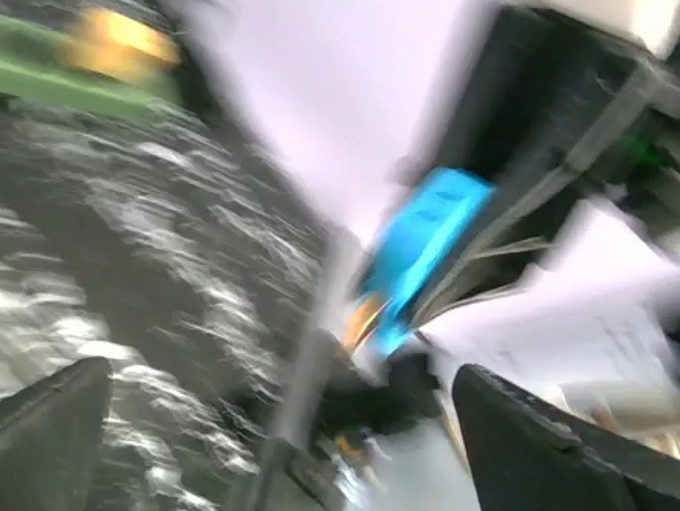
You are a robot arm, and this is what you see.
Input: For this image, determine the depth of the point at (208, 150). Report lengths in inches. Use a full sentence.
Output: From the lens, the point at (208, 150) is about 25.5 in away.
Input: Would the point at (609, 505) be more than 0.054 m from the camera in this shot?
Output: Yes.
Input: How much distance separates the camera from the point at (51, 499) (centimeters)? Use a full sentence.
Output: From the viewpoint of this photo, the point at (51, 499) is 10.6 cm away.
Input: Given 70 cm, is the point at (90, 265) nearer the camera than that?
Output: Yes.
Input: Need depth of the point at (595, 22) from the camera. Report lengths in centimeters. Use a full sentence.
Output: The point at (595, 22) sits 22.9 cm from the camera.
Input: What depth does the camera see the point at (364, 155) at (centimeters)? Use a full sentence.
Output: Looking through the camera, the point at (364, 155) is about 81.9 cm away.
